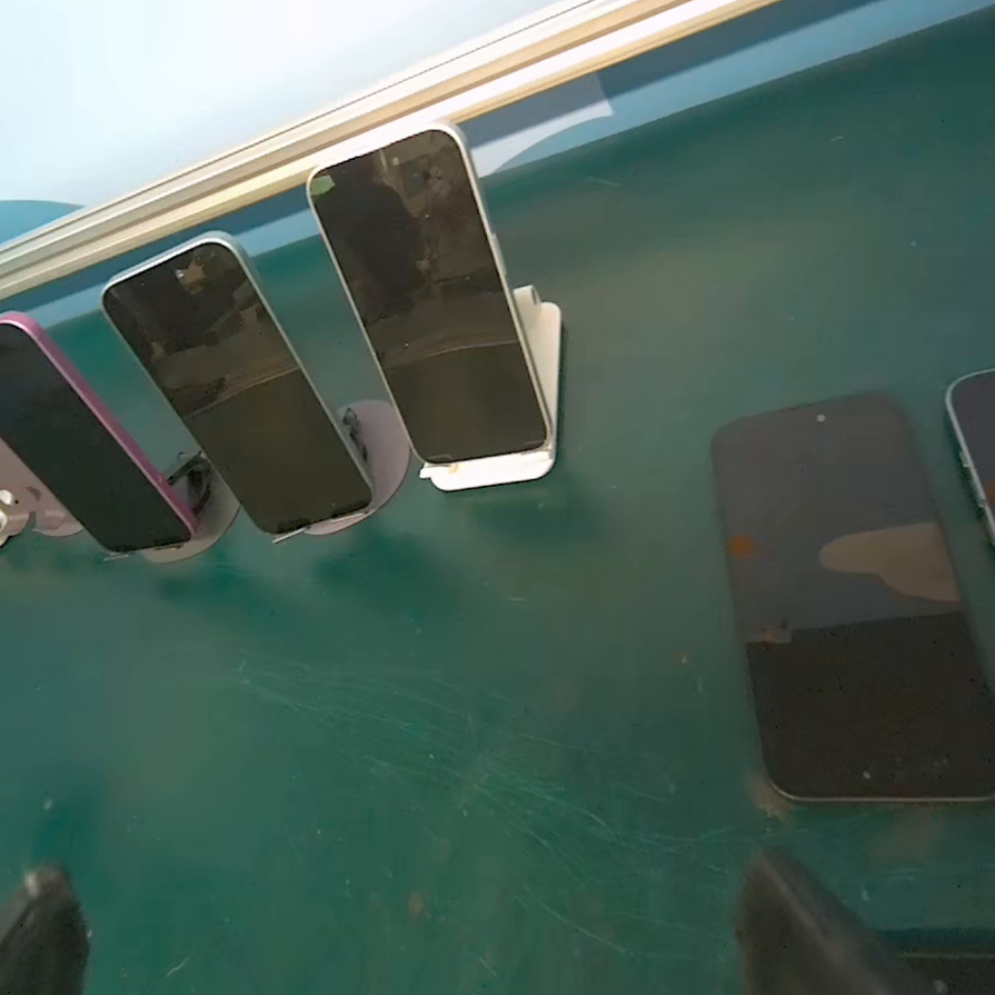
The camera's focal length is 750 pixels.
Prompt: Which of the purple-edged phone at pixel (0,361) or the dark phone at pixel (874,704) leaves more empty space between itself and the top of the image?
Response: The dark phone.

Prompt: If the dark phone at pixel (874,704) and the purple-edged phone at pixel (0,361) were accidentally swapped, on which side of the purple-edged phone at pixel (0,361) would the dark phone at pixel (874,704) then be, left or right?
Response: Left.

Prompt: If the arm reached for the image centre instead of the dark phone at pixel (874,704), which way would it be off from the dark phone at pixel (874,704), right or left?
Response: Left.

